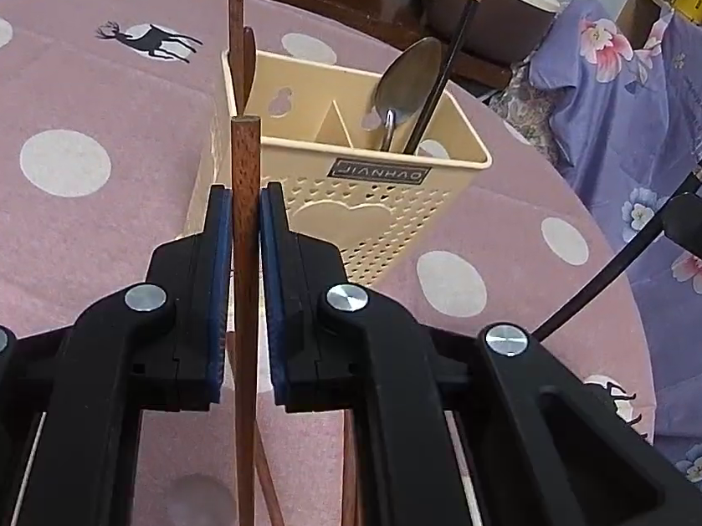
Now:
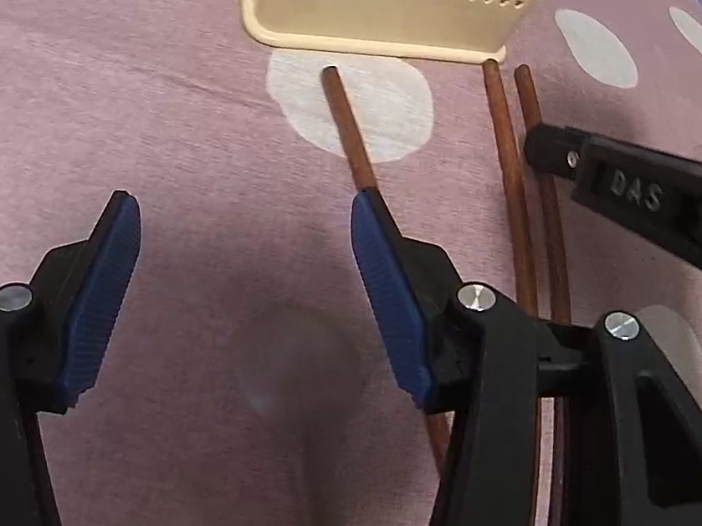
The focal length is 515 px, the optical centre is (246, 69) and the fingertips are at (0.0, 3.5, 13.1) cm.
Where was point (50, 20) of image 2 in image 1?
[44, 287]
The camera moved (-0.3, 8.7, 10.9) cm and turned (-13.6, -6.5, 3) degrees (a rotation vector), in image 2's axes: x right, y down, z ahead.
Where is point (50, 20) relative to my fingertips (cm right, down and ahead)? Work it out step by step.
Match in image 1: (44, 287)
Lens distortion: too large to triangulate
Estimated depth: about 20.0 cm
Right of the camera: about -8.1 cm
Down from the camera: about -2.0 cm
Offset = (right, down, depth) - fingertips = (-8.1, -2.0, 20.0) - (0.0, 3.5, 13.1) = (-8.1, -5.5, 6.9) cm
Is that point where the fingertips would close? no
